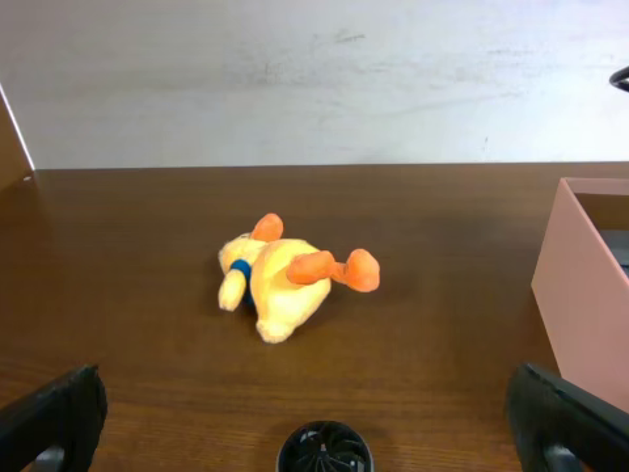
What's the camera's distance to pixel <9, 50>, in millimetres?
About 587 millimetres
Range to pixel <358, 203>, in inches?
About 20.3 inches
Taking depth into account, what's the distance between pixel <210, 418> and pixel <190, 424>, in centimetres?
About 1.3 centimetres
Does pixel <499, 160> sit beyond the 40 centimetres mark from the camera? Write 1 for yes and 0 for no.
1
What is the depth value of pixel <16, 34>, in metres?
About 0.575 metres
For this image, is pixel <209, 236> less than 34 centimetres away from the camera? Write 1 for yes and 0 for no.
0
